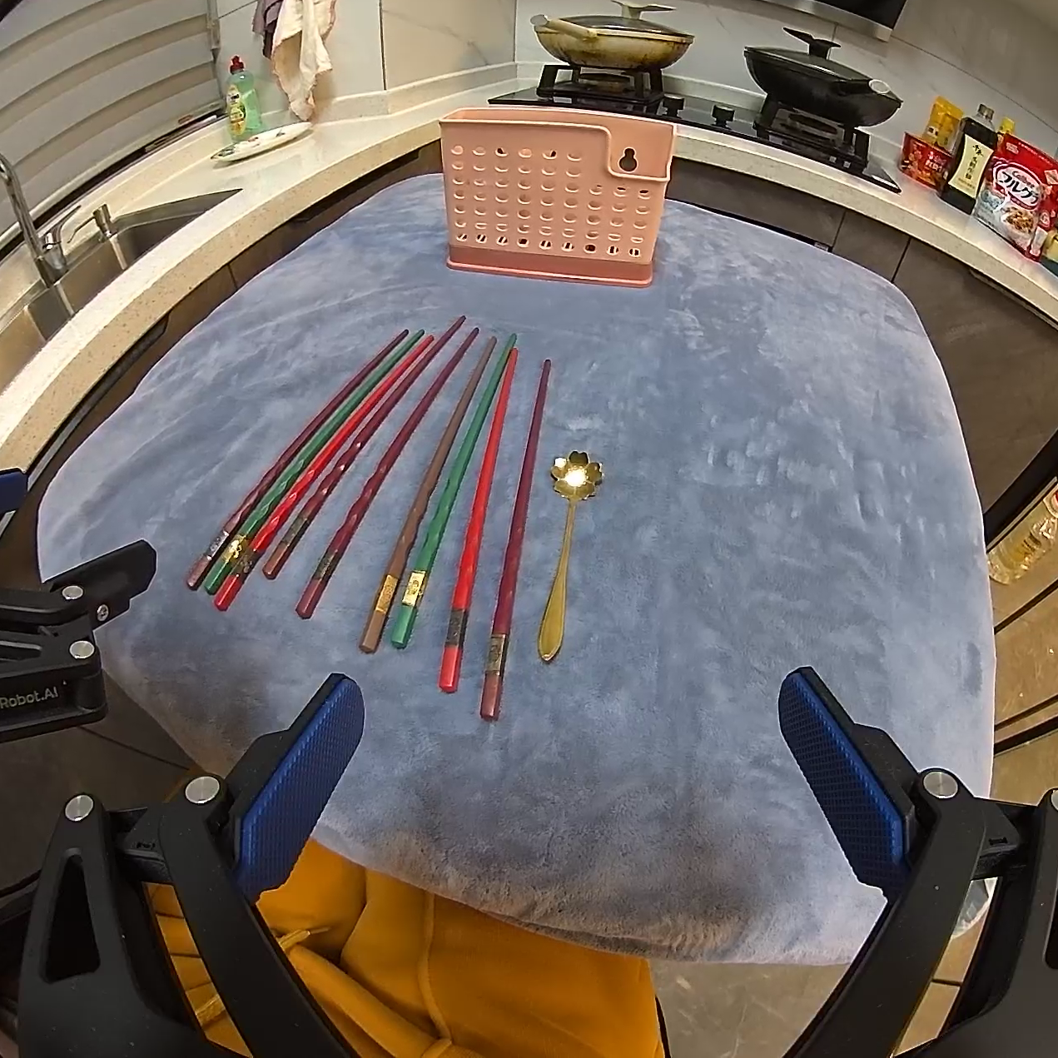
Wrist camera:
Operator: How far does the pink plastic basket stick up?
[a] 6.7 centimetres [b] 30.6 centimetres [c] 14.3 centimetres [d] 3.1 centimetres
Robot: c
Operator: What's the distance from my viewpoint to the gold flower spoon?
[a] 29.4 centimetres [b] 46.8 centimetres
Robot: a
